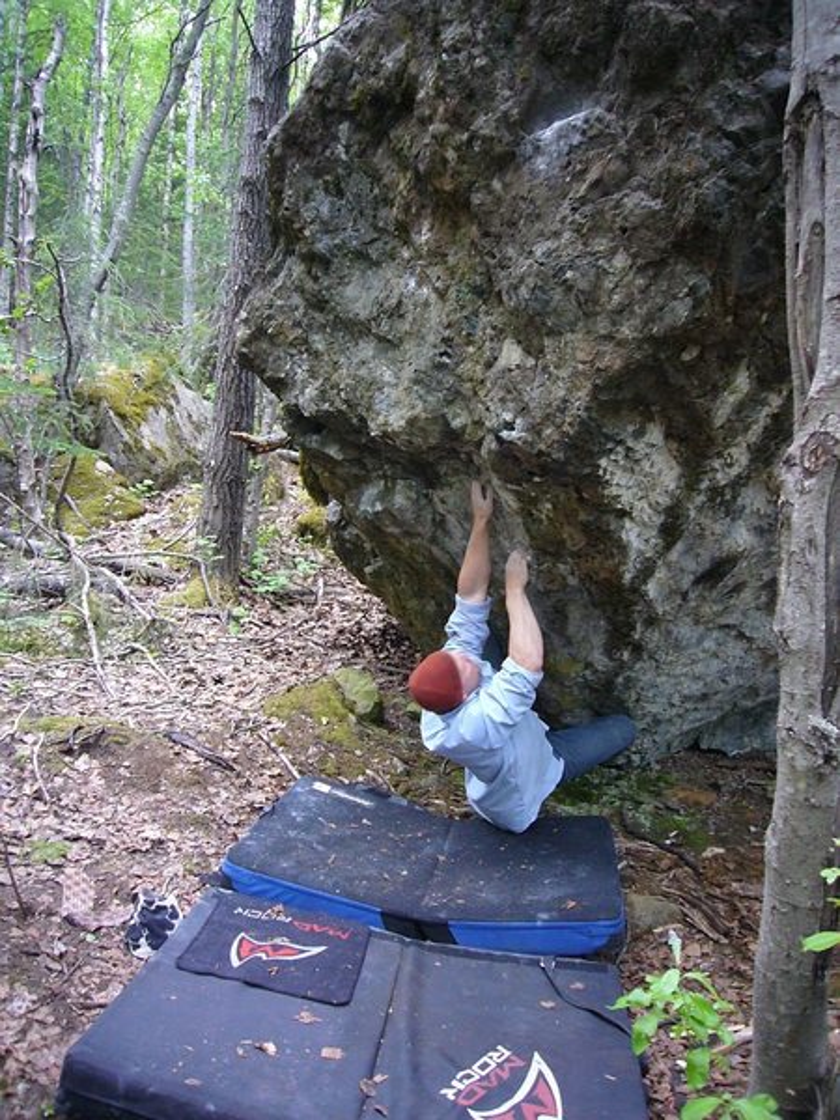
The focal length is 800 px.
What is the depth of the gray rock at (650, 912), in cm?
344.3
